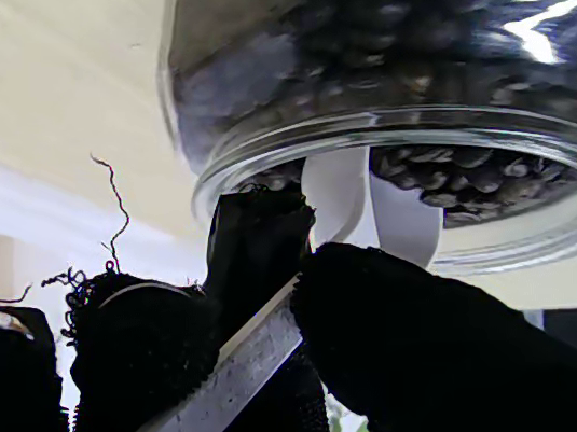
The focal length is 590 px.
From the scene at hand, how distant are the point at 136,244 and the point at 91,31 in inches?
11.62

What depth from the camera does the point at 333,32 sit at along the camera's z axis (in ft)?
0.38

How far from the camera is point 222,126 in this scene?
0.13 meters

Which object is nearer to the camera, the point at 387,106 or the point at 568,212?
the point at 387,106

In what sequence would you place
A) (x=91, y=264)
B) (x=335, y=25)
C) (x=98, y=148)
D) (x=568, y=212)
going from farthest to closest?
(x=91, y=264) → (x=98, y=148) → (x=568, y=212) → (x=335, y=25)

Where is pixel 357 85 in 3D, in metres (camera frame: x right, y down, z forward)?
(0.011, -0.024, 0.119)

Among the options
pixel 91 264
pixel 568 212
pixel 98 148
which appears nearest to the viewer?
pixel 568 212

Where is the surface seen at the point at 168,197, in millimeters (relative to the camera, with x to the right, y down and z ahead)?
(-105, -17, 513)

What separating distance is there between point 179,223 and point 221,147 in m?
0.45

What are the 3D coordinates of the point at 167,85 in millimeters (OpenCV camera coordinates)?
(-29, -31, 141)

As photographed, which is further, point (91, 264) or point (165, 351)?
point (91, 264)

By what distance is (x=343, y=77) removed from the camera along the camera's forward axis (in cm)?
11.9

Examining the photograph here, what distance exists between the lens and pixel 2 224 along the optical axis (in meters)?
0.43

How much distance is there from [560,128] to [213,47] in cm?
6.6

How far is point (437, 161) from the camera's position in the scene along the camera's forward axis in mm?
147

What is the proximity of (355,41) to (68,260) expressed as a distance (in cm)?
42.3

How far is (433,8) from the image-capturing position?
0.371ft

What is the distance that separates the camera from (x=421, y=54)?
0.383ft

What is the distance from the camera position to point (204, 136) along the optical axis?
0.458 feet

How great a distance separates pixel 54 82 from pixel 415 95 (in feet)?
0.94

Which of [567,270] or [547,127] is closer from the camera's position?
[547,127]

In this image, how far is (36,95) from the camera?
35.7cm

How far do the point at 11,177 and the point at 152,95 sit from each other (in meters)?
0.18
